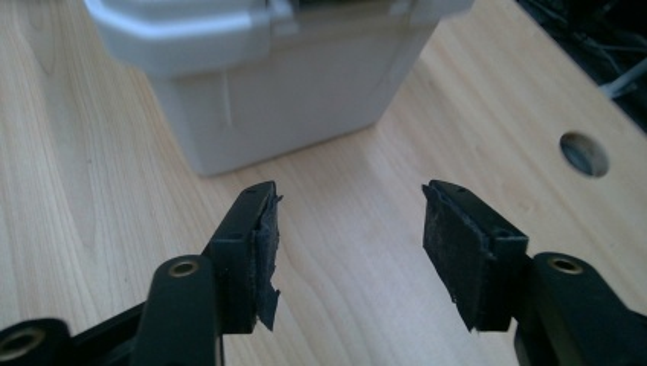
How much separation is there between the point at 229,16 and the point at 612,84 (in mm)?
1633

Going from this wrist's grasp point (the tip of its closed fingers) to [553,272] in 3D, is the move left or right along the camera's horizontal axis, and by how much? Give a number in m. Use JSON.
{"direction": "right", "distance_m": 0.036}

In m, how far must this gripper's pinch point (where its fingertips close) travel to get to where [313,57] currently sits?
0.091

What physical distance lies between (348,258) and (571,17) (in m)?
1.723

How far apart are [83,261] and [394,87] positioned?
0.229 meters

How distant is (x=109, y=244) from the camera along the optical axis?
0.204 metres

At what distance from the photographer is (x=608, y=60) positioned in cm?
137.2

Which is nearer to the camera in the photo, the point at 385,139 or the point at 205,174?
the point at 205,174

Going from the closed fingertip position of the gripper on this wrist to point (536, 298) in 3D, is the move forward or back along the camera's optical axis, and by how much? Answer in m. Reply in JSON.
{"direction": "back", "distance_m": 0.048}

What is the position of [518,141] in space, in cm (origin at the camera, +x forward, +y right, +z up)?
(29.9, 17.7, 3.8)

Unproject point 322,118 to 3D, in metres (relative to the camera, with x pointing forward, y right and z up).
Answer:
(0.227, 0.000, 0.044)

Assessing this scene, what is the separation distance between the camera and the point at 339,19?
15.0 cm

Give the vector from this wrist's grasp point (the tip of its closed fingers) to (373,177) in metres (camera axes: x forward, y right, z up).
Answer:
(0.144, 0.030, 0.010)

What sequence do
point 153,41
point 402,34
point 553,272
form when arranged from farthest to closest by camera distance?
point 402,34
point 153,41
point 553,272

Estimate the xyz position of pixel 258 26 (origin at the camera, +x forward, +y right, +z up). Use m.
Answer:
(0.132, -0.026, 0.062)

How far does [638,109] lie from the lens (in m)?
1.284

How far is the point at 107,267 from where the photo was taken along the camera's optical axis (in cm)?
19.8

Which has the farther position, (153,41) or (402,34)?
(402,34)

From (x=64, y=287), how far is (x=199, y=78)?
149 millimetres

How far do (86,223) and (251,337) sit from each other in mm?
126

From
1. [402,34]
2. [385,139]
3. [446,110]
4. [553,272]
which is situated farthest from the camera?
[446,110]

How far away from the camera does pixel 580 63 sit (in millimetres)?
1342

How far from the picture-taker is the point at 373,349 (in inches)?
8.09

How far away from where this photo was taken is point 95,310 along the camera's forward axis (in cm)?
18.8

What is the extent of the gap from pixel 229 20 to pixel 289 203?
5.25 inches

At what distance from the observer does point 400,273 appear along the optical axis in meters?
0.229
